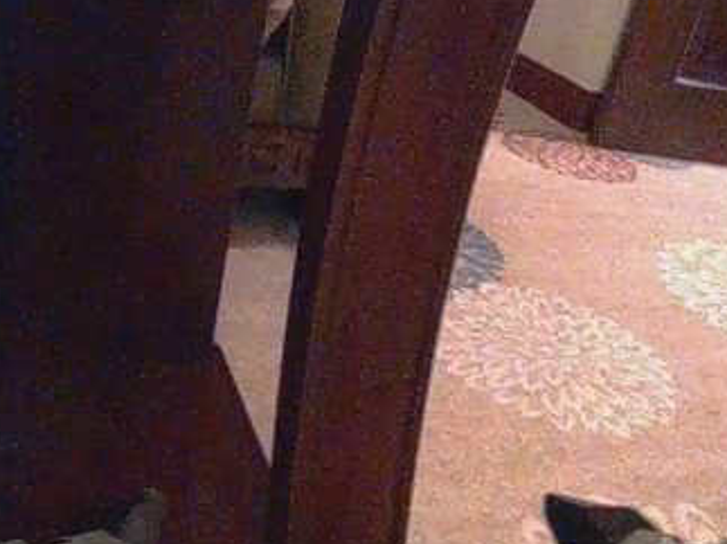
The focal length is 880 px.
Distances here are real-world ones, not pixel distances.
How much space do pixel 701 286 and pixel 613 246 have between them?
0.153m

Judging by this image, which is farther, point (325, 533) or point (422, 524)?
point (422, 524)

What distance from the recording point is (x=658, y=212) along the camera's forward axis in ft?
5.549

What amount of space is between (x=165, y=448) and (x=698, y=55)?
1.661m

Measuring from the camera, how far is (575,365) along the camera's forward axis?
1110 mm

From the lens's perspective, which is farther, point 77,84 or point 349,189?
point 77,84

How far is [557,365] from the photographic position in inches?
43.33

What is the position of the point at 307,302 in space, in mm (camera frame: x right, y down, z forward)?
(-25, 14, 396)

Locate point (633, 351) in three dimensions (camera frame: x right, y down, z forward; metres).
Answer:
(0.355, 0.106, 1.175)

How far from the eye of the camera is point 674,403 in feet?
3.531

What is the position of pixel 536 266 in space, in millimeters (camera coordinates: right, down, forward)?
(263, -7, 1358)

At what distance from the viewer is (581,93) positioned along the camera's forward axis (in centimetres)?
207.8

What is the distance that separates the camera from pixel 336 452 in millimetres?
424

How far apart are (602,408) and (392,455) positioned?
659 millimetres

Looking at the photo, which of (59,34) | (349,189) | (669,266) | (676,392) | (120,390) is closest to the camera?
(349,189)

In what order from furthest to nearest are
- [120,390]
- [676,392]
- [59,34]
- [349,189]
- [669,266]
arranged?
[669,266], [676,392], [120,390], [59,34], [349,189]

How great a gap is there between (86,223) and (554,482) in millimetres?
520

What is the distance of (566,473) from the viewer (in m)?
0.909

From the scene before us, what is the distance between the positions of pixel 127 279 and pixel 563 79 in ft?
5.368

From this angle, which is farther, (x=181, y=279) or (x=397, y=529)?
(x=181, y=279)

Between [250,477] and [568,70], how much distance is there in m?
1.667

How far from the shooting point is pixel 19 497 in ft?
2.074

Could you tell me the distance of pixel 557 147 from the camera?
193.7cm
